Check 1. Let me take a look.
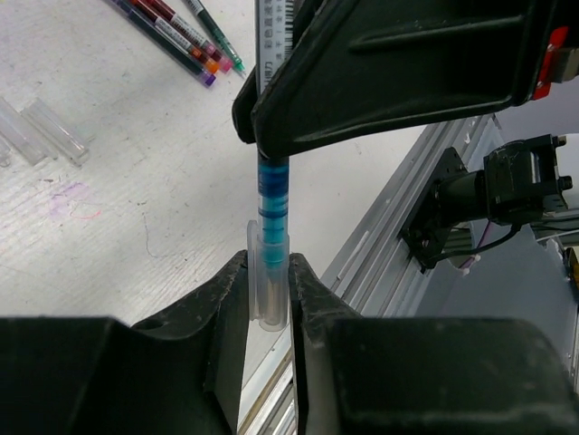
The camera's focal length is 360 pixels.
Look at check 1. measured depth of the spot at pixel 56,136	0.22 m
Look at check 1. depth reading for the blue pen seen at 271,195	0.11 m
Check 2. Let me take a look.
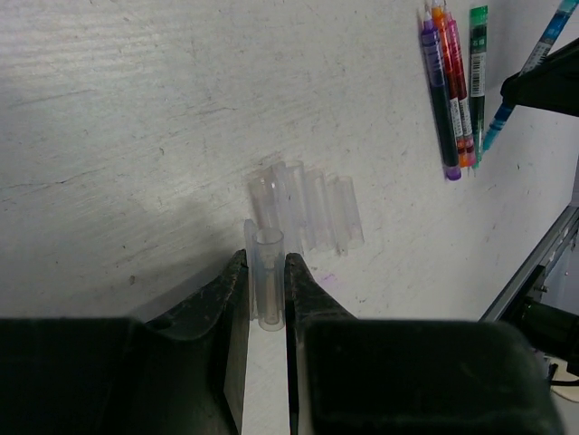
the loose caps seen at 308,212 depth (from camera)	0.18 m
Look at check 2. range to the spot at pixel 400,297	0.26 m
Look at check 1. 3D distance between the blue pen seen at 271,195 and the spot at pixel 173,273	0.17 m
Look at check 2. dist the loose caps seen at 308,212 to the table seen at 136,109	0.09 m
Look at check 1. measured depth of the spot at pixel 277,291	0.10 m
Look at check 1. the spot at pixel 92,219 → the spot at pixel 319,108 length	0.19 m
